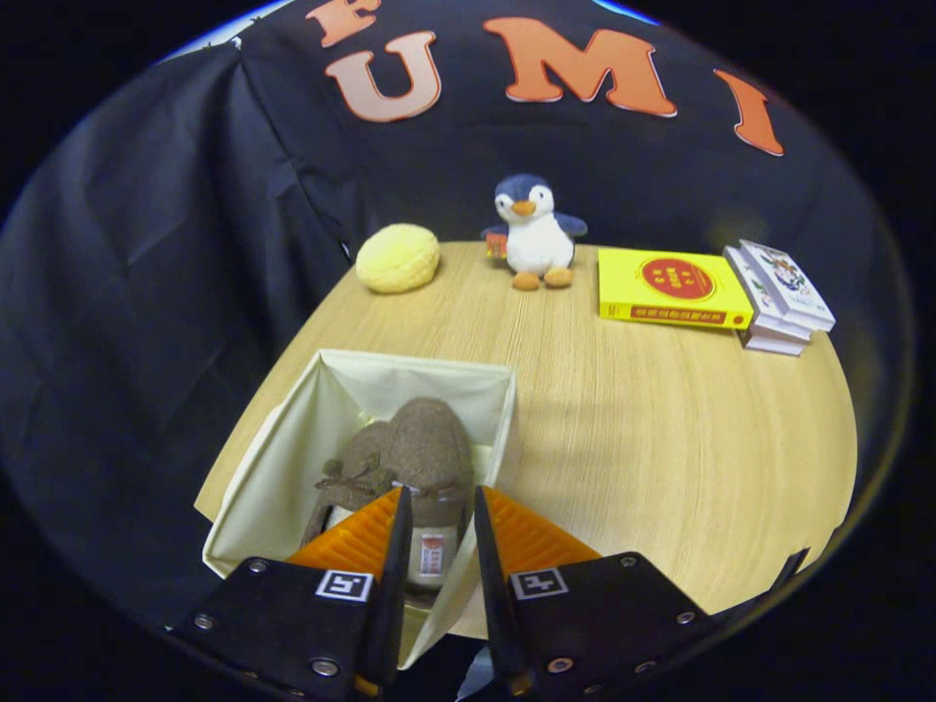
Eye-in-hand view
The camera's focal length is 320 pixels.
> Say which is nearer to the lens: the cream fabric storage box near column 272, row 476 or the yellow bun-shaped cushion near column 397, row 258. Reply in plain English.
Of the cream fabric storage box near column 272, row 476 and the yellow bun-shaped cushion near column 397, row 258, the camera is closer to the cream fabric storage box.
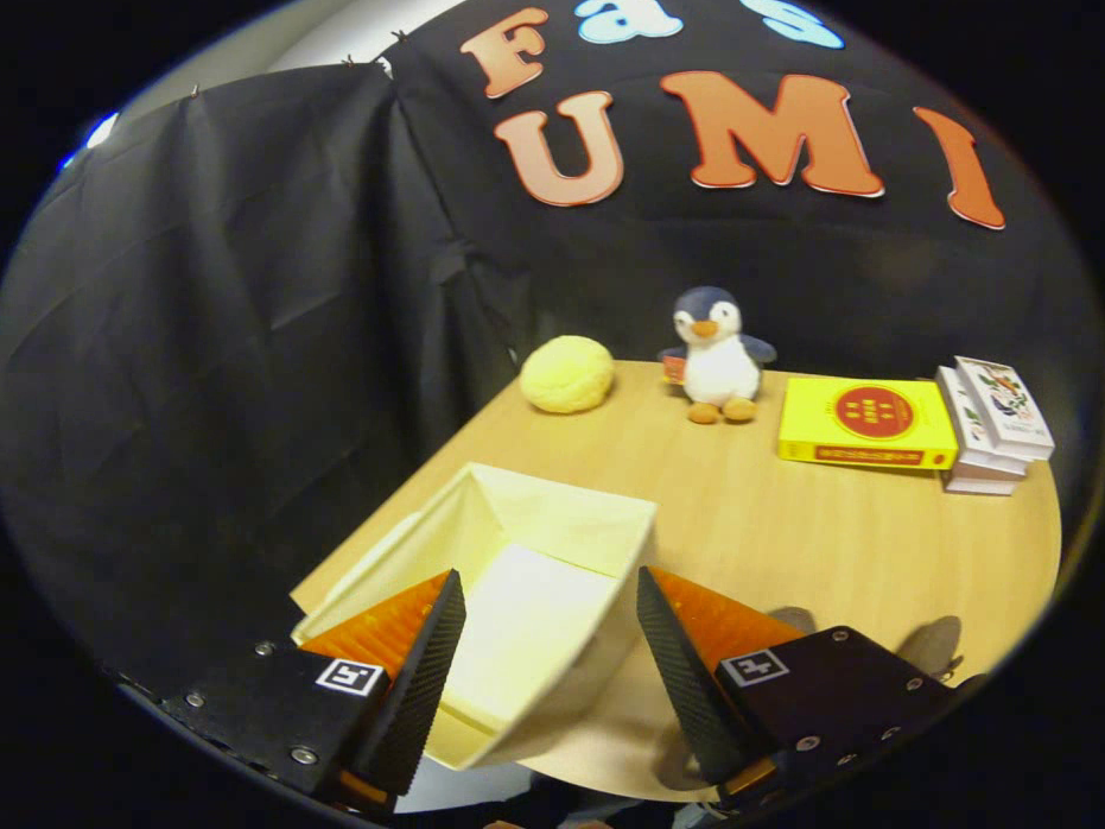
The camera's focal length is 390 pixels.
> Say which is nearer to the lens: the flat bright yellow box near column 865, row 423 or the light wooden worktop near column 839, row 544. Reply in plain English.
Of the flat bright yellow box near column 865, row 423 and the light wooden worktop near column 839, row 544, the camera is closer to the light wooden worktop.
